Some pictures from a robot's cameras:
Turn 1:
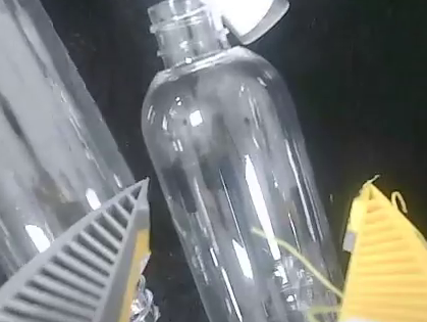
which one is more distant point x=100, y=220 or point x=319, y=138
Farther: point x=319, y=138
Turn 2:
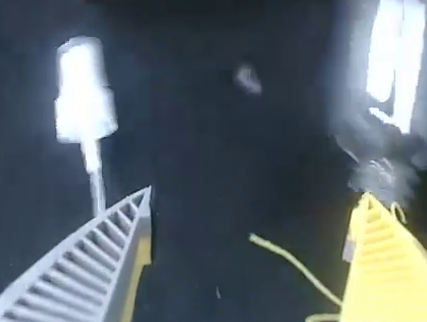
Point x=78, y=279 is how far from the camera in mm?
I'd say 95 mm.
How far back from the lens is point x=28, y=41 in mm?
Estimated at 245 mm.
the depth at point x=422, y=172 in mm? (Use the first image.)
Point x=422, y=172 sits about 162 mm away.
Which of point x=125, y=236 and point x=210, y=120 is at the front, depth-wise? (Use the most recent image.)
Should be point x=125, y=236.
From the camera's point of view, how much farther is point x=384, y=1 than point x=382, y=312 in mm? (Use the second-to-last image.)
Close to 62 mm.
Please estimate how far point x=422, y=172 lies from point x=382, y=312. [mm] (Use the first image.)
Looks like 89 mm.
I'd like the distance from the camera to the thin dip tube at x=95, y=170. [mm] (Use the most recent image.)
Roughly 220 mm.
